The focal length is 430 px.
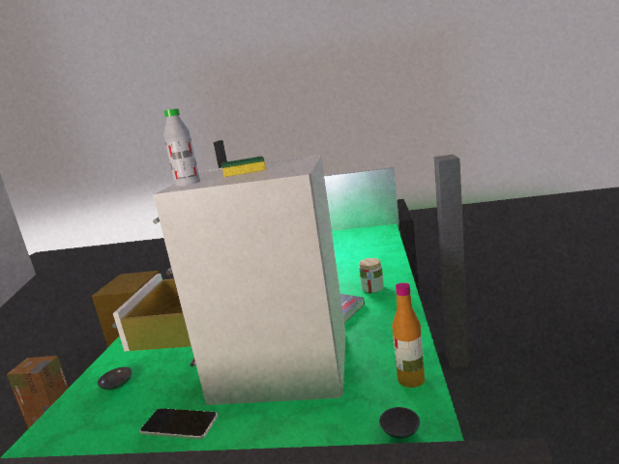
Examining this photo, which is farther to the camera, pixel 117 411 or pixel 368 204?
pixel 368 204

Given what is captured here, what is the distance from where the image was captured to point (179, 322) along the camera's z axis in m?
0.969

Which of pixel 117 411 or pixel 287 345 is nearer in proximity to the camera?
pixel 287 345

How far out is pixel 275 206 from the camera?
2.741 ft

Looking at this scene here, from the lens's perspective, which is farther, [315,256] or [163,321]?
[163,321]

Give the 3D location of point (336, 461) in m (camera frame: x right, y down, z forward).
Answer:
(0.025, 0.216, 0.409)

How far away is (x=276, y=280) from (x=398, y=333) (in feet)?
0.936

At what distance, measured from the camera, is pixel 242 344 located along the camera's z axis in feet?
3.074

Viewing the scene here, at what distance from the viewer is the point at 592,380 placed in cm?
215.6

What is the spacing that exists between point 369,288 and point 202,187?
74.4cm

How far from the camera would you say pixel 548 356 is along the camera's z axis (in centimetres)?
238.4

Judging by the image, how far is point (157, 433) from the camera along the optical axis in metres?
0.918

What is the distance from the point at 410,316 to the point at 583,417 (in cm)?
158.4

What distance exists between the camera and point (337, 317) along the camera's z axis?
101.4cm

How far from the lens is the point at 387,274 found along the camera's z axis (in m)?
1.554

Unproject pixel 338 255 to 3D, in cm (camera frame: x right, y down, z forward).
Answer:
(12.2, 9.8, 180.4)

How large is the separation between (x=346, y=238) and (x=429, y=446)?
63.33 inches
